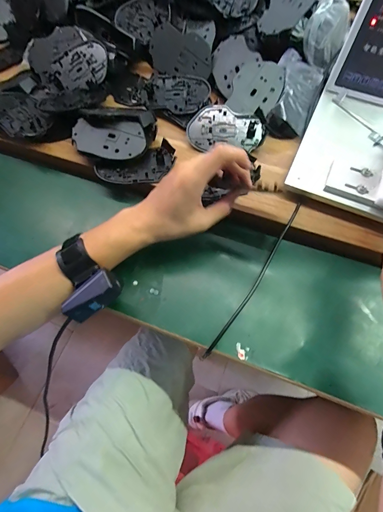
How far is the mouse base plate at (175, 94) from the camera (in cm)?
44.5
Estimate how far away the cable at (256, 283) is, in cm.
34.9
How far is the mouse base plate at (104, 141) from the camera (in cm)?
40.4
